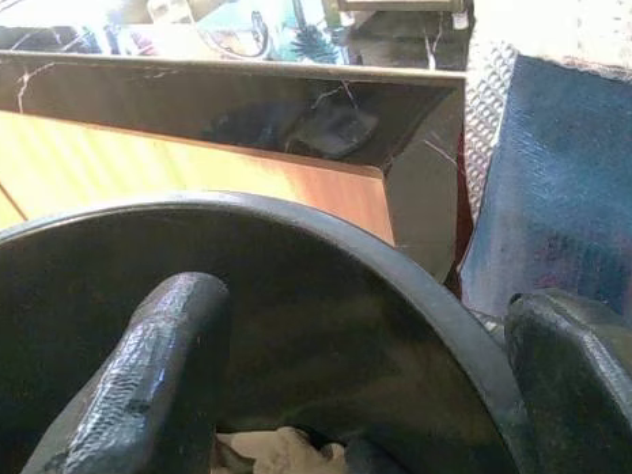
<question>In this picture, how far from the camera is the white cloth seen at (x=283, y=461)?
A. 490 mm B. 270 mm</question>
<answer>B. 270 mm</answer>
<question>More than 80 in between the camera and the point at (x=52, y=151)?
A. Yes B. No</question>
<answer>B. No</answer>
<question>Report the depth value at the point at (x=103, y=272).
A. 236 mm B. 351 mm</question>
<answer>A. 236 mm</answer>
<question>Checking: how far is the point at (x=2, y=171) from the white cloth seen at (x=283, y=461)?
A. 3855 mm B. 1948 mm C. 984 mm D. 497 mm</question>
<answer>C. 984 mm</answer>
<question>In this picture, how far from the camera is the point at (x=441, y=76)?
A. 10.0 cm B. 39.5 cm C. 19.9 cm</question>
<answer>B. 39.5 cm</answer>
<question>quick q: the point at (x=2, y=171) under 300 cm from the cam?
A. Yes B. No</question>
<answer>A. Yes</answer>
